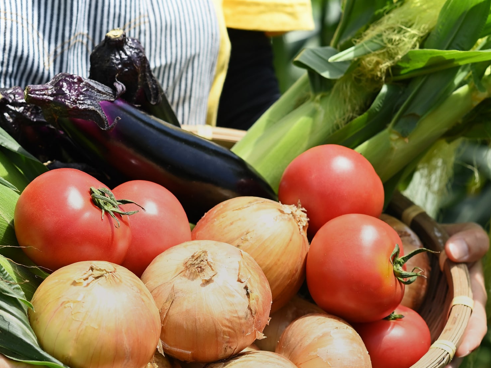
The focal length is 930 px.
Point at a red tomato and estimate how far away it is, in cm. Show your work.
Pixel: (68, 221)
Edge pixels: (19, 199), (127, 249)
Size in the image = √((127 − 19)² + (249 − 199)²) = 119 px
True size ≈ 7.8 cm
Distance = focal length × true size ÷ size in the image = 930 × 7.8 ÷ 119 = 61.0 cm
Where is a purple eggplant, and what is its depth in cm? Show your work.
Pixel: (144, 144)
Edge pixels: (29, 86), (276, 198)
Size in the image = √((276 − 29)² + (198 − 86)²) = 271 px
True size ≈ 20.7 cm
Distance = focal length × true size ÷ size in the image = 930 × 20.7 ÷ 271 = 71.0 cm
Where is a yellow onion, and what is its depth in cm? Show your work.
Pixel: (97, 321)
Edge pixels: (41, 284), (150, 356)
Size in the image = √((150 − 41)² + (356 − 284)²) = 131 px
True size ≈ 7.9 cm
Distance = focal length × true size ÷ size in the image = 930 × 7.9 ÷ 131 = 56.1 cm
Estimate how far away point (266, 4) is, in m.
0.88
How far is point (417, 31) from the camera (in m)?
0.75
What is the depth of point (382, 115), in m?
0.78
